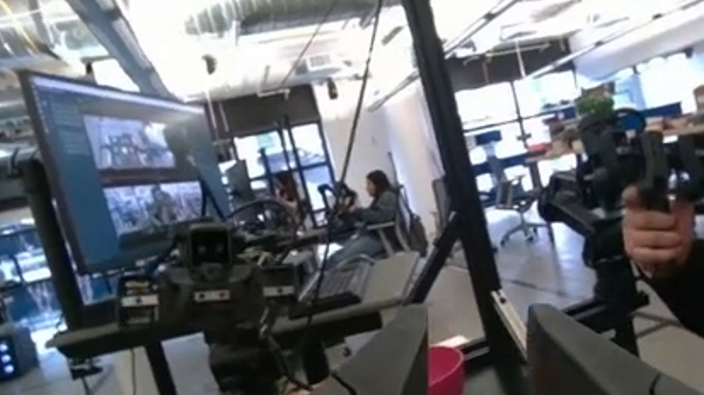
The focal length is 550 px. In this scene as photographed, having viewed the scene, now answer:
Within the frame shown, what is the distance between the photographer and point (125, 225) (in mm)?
1323

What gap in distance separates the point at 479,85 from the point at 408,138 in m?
0.873

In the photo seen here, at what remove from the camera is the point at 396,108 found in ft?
16.709

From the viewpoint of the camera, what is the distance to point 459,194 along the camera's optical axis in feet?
2.600

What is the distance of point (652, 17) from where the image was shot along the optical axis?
4856 millimetres

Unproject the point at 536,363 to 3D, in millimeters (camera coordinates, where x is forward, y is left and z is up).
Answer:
(93, -33, -30)

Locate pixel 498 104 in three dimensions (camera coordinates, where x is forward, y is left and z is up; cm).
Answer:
(514.5, -139.0, 87.6)

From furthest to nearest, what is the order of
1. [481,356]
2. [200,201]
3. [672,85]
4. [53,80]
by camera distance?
[672,85], [200,201], [53,80], [481,356]

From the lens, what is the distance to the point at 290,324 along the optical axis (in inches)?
45.34

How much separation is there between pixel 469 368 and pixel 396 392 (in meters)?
0.777

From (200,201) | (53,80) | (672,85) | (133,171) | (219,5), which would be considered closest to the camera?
(53,80)

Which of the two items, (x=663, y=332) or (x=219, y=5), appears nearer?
(x=663, y=332)

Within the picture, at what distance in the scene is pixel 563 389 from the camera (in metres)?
0.080

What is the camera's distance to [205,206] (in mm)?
1675

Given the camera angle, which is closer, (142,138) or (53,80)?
(53,80)

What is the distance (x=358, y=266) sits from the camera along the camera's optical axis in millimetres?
1539

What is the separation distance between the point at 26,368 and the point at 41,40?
2.997 meters

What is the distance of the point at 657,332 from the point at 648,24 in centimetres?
328.1

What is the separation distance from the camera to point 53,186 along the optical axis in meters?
1.186

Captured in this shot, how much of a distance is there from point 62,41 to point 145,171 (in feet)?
10.835

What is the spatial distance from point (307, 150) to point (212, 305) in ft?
16.068

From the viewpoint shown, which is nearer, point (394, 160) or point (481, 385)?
point (481, 385)

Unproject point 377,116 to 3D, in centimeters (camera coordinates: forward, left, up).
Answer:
(510.3, -24.9, 72.9)
